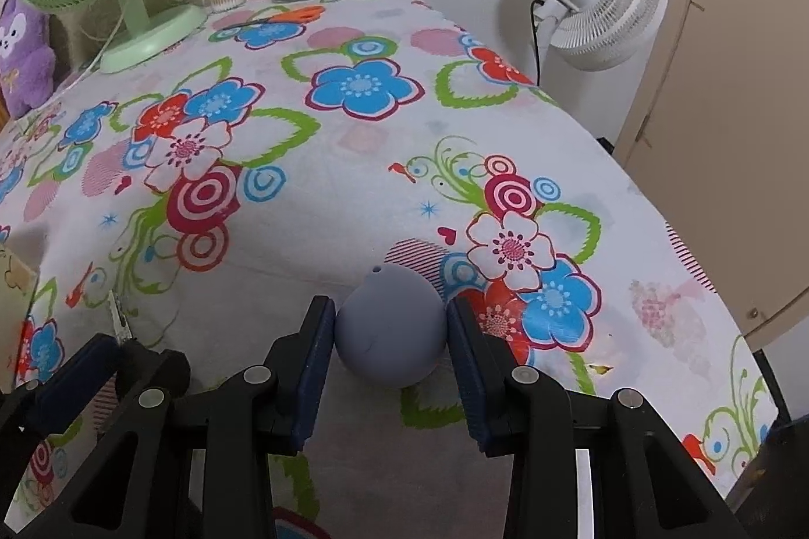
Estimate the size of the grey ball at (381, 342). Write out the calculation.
True size ≈ 4.0 cm
Endpoints: (354, 374), (432, 285)
Size in pixels = √((432 − 354)² + (374 − 285)²) = 118 px
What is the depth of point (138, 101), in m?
0.266
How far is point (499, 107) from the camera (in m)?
0.221
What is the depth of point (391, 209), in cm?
17.0
